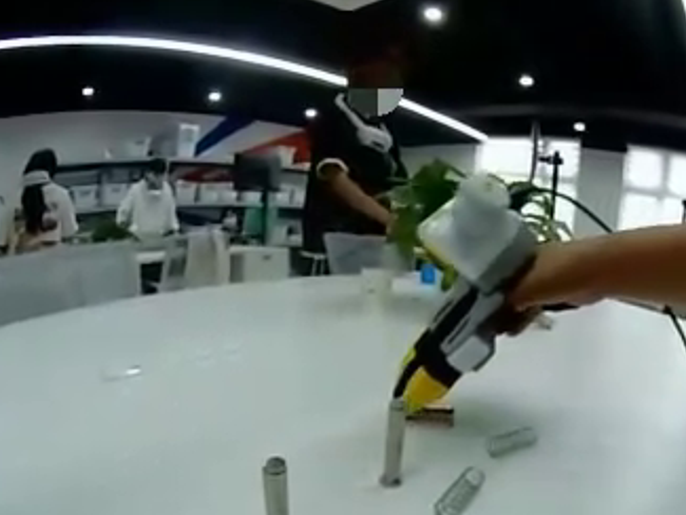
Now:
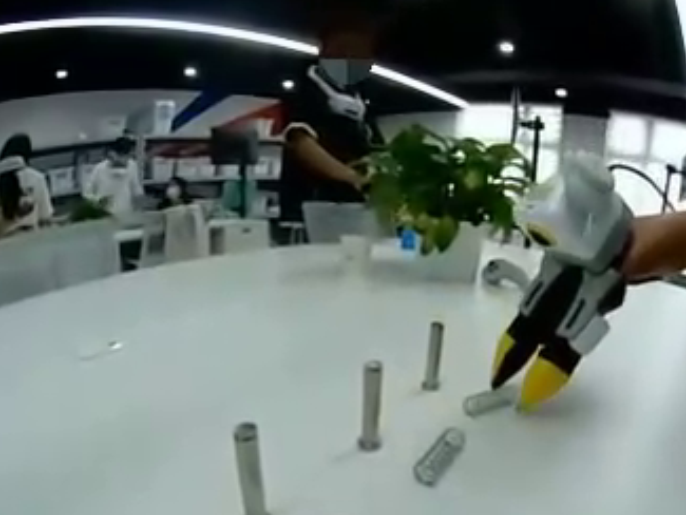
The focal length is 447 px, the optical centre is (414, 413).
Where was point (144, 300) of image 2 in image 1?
[166, 324]
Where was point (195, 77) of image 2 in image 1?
[219, 101]
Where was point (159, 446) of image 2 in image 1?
[183, 473]
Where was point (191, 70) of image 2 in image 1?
[215, 95]
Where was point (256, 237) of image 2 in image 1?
[276, 265]
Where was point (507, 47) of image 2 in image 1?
[527, 80]
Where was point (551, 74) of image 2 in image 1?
[570, 108]
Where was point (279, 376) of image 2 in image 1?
[302, 409]
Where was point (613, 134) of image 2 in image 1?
[630, 168]
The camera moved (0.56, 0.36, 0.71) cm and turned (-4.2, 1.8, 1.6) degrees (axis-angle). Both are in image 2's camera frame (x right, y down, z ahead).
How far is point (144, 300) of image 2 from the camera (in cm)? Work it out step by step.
Same point in image 1: (166, 324)
Lens distortion: too large to triangulate
Estimated depth ≈ 64.9 cm
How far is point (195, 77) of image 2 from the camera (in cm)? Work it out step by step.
Same point in image 1: (219, 101)
Lens distortion: too large to triangulate
Estimated depth ≈ 337.0 cm
